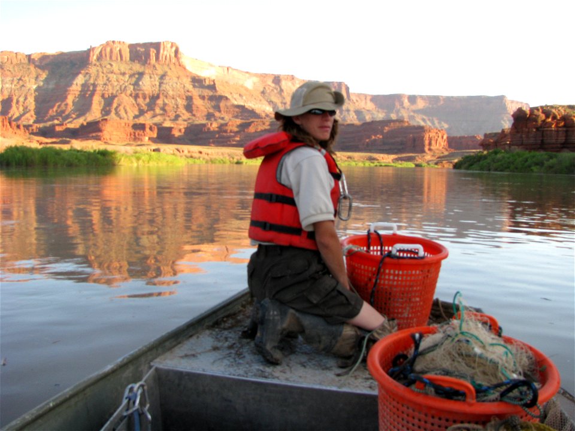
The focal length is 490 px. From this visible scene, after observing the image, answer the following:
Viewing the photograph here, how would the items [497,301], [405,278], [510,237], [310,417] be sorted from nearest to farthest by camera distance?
[310,417]
[405,278]
[497,301]
[510,237]

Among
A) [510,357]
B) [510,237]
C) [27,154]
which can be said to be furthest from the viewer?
[27,154]

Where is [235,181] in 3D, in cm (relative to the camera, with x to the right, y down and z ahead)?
(-274, -182, 2583)

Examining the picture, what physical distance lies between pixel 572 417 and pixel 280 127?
245 cm

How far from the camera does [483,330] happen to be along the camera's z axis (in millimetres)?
2312

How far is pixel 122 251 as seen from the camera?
24.9ft

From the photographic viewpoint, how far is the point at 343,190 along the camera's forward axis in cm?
317

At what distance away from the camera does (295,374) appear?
284 centimetres

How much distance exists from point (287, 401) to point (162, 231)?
7259mm

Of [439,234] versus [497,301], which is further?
[439,234]

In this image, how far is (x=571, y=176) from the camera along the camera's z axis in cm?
3438

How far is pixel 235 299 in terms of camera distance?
13.9 ft

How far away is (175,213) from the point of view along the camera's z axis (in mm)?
12008

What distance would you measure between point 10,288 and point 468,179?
30.2 meters

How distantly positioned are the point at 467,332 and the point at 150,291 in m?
4.20

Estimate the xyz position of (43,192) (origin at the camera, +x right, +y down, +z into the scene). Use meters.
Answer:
(-8.07, -0.76, 16.17)

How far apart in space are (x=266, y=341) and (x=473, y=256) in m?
5.63

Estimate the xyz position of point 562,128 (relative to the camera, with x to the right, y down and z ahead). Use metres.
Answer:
(29.26, -9.26, 52.00)

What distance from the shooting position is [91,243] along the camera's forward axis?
815 cm

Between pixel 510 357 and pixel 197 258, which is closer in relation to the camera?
pixel 510 357

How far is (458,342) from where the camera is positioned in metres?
2.18

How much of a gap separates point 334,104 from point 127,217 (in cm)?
897
